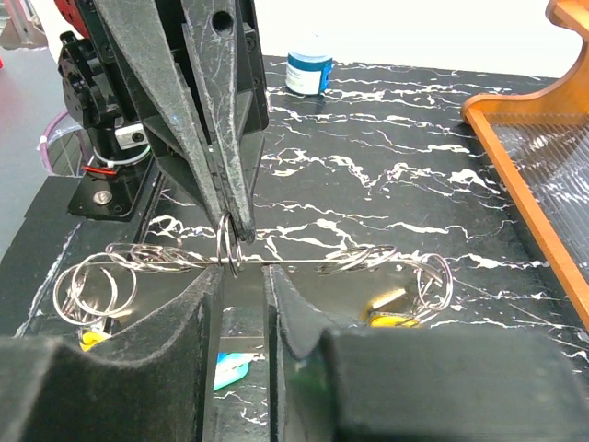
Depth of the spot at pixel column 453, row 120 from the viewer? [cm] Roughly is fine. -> 57 centimeters
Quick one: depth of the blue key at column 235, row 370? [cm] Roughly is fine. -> 31 centimeters
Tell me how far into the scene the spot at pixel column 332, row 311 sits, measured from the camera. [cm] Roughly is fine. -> 36 centimeters
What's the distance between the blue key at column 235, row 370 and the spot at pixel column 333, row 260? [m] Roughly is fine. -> 0.14 meters
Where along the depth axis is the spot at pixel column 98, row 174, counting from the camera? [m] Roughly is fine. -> 0.44 meters
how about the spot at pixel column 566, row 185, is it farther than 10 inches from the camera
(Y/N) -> Y
